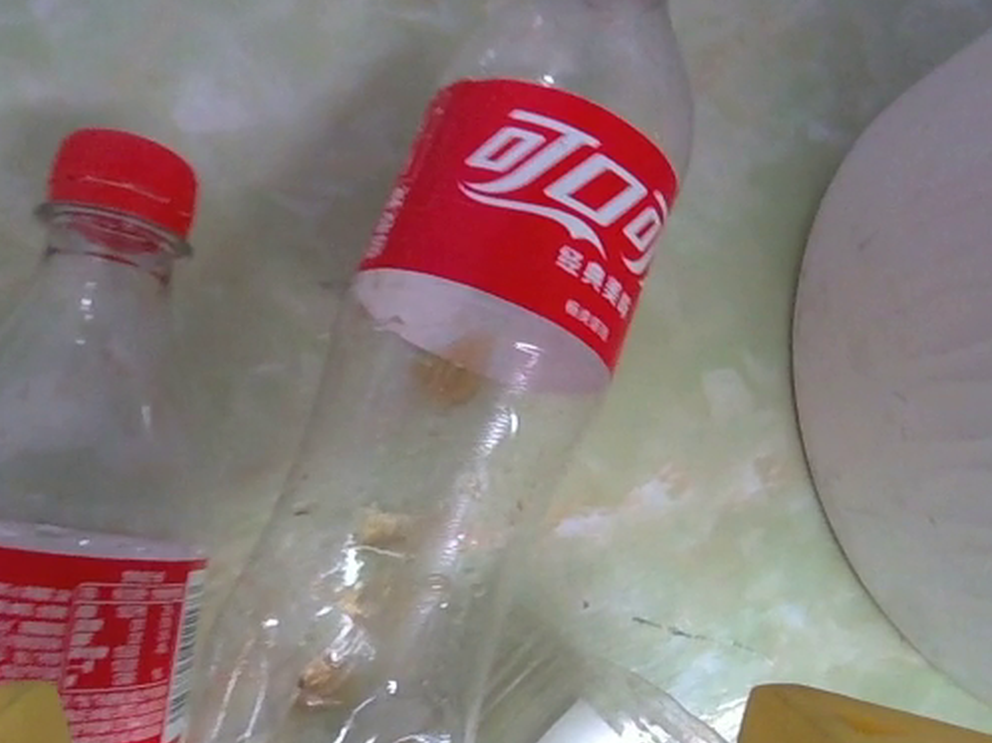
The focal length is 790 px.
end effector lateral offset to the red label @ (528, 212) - 24 mm right
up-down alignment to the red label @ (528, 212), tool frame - 35 mm up
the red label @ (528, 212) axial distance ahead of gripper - 85 mm
